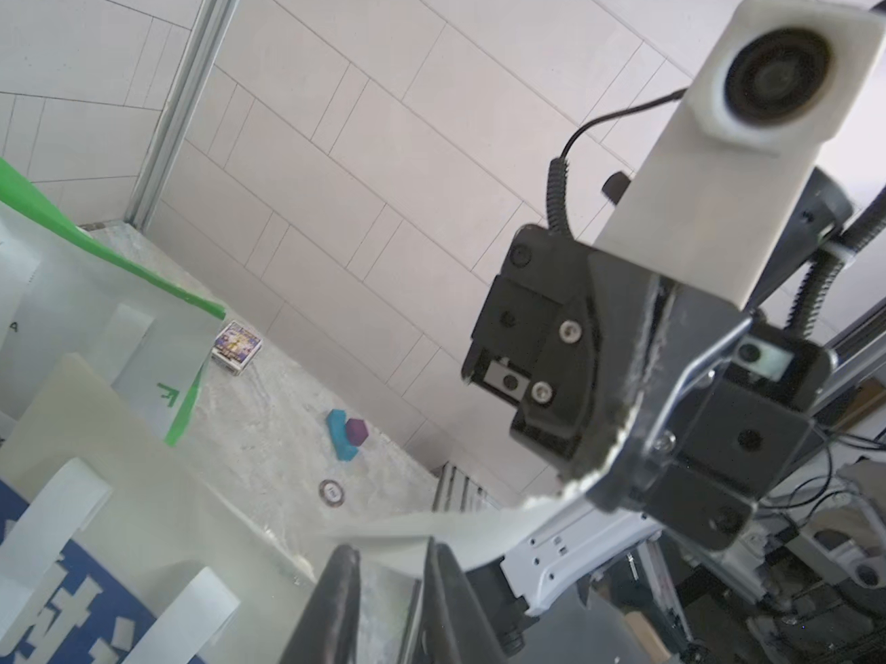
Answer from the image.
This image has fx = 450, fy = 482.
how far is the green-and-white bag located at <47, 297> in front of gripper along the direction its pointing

Roughly 0.240 meters ahead of the tips.

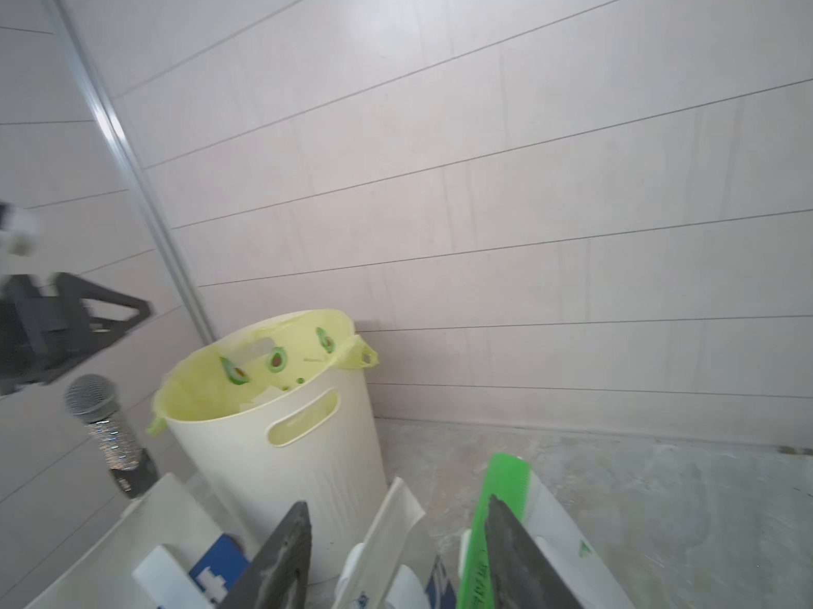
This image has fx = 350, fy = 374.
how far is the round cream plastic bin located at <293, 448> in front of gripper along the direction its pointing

Roughly 0.228 meters ahead of the tips.

